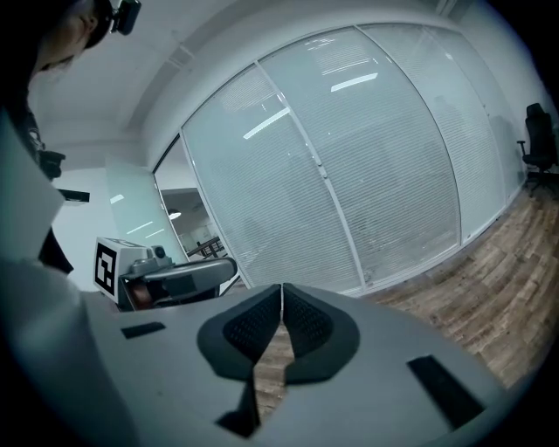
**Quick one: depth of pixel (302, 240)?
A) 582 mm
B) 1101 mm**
B

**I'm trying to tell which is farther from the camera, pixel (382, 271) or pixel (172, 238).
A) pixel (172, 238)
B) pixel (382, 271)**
A

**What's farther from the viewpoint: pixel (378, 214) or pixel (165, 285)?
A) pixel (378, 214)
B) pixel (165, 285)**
A

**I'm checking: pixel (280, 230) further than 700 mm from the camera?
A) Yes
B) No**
A

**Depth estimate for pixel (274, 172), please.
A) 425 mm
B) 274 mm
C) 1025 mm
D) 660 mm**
C

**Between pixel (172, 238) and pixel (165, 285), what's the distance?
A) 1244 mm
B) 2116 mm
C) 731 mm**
B

